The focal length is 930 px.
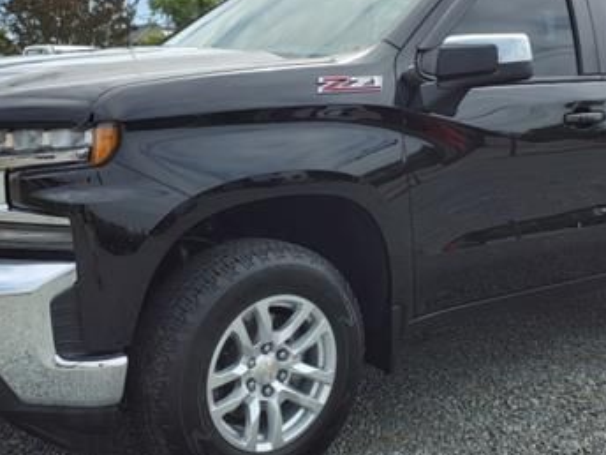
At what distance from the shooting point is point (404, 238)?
3.17 m

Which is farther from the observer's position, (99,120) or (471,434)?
(471,434)

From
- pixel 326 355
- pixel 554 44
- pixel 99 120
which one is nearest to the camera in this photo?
pixel 99 120

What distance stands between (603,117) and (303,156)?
153 cm

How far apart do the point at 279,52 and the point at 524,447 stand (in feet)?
5.57

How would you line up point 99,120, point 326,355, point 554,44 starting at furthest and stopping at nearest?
point 554,44
point 326,355
point 99,120

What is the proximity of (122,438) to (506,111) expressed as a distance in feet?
6.09

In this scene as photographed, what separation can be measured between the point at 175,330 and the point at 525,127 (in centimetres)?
159

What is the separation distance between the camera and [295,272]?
2.89 metres

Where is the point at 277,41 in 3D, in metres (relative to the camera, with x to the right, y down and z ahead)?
(-0.10, -0.73, 3.64)

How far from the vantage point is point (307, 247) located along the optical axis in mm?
3228

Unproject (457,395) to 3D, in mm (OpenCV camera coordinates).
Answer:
(632, 690, 3777)

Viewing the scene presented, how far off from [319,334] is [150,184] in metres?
0.76

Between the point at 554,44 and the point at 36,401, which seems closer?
the point at 36,401

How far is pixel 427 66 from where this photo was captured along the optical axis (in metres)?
3.17

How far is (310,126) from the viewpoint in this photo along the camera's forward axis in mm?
2934

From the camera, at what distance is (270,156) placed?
2.83 meters

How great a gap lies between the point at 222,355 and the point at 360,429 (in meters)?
0.83

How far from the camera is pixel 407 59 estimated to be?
320cm

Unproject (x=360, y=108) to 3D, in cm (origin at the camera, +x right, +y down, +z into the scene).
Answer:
(19, -39, 304)

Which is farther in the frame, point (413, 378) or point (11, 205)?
point (413, 378)

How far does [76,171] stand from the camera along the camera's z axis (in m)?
2.56

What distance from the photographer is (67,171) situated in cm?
255
